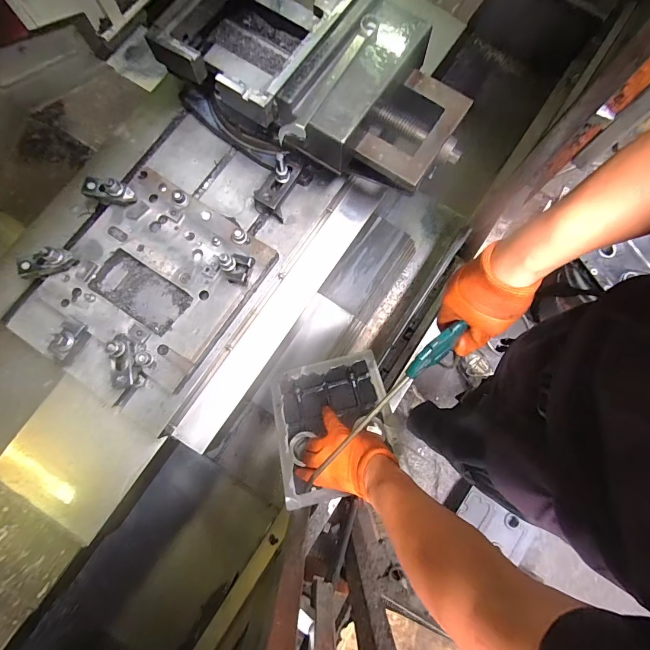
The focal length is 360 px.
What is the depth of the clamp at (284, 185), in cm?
74.0
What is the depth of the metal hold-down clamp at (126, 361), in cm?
66.6
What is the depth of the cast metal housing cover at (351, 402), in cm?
66.1
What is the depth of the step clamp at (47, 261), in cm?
68.6
